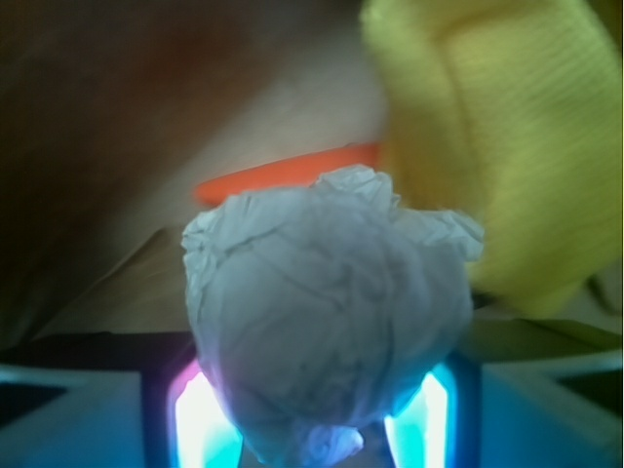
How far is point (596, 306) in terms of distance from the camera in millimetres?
112
